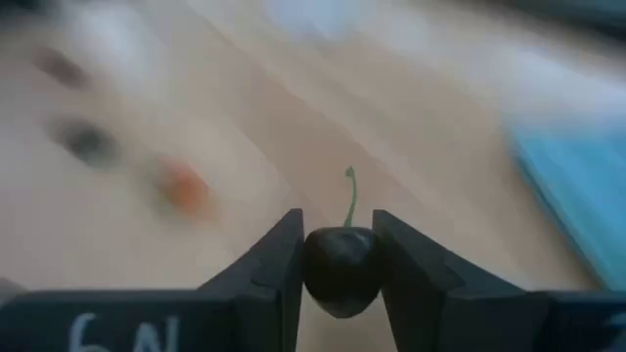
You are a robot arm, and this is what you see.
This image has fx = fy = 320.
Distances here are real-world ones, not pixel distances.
> How far are pixel column 335, row 204 and pixel column 82, row 72 from each other?
About 31.6 centimetres.
> Would you say pixel column 95, row 212 or pixel column 21, row 292 is farther from the camera?
Pixel column 95, row 212.
> I wonder if pixel column 335, row 204 is further away from the camera than pixel column 31, row 135. True or false?
False.
